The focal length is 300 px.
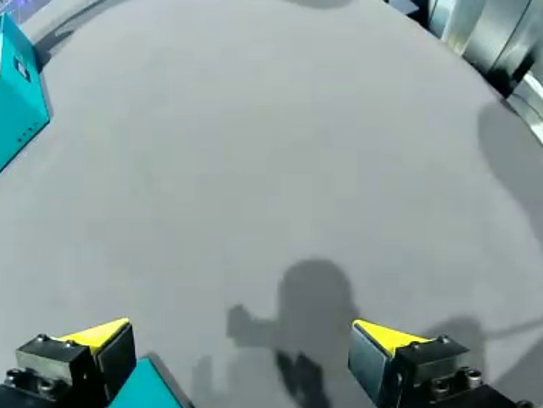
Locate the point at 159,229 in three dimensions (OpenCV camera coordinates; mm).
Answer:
(-124, 28, 318)

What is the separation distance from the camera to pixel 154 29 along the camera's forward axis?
0.445 metres

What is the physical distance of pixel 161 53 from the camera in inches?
16.45

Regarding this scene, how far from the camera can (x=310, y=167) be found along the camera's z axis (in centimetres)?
33.2

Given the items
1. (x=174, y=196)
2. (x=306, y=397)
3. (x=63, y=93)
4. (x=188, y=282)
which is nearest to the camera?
(x=306, y=397)

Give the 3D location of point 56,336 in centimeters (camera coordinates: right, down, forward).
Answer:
(-26.7, 16.3, 27.7)

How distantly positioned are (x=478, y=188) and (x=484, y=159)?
4.7cm

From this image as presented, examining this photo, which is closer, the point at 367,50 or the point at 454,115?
the point at 454,115

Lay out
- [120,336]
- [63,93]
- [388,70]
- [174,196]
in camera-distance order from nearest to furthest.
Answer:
1. [120,336]
2. [174,196]
3. [388,70]
4. [63,93]

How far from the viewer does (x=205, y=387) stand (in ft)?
0.845

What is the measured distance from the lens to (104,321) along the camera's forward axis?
28.4cm

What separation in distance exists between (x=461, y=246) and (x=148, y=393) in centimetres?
35.8

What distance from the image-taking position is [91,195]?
338 mm

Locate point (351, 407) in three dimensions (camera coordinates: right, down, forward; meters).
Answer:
(0.083, 0.201, 0.243)

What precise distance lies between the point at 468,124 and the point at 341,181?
0.215 metres

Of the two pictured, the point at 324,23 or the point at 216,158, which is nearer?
the point at 216,158

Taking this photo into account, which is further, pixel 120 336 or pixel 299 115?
pixel 299 115

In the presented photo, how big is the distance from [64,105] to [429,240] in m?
0.570

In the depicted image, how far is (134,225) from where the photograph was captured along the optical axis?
0.321m

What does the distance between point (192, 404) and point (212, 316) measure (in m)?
0.100

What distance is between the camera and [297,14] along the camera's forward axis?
0.429 m

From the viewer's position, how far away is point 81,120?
15.13 inches

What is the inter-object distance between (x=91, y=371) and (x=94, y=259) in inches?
11.53
